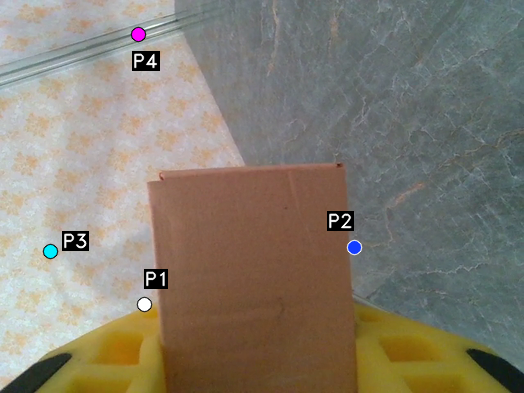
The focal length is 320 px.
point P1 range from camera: 78.3 cm
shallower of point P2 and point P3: point P2
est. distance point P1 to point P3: 24.7 cm
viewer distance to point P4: 78.0 cm
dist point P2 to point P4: 71.7 cm
